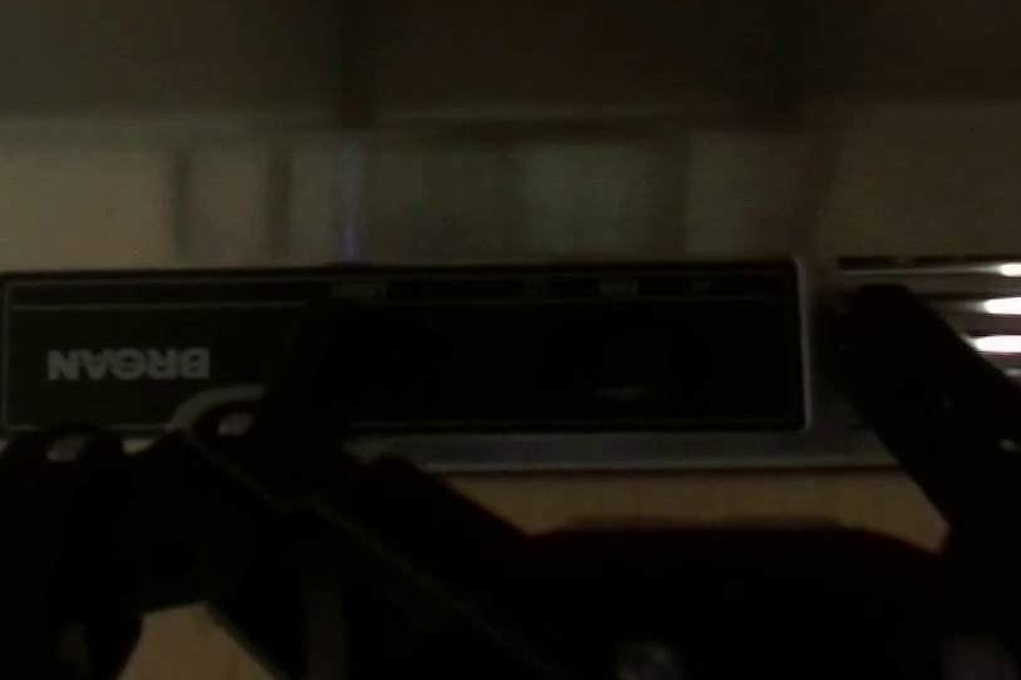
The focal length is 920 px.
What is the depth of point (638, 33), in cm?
16.0
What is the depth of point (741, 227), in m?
0.16
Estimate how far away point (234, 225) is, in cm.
16.5
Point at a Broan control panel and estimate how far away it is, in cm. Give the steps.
Location: (459, 346)
Edges: (398, 267), (400, 433)
Apparent size = sqrt((400 - 398)^2 + (433 - 267)^2) = 166 px
Real size ≈ 2.9 cm
Distance = focal length * real size / apparent size = 920 * 2.9 / 166 = 16.1 cm
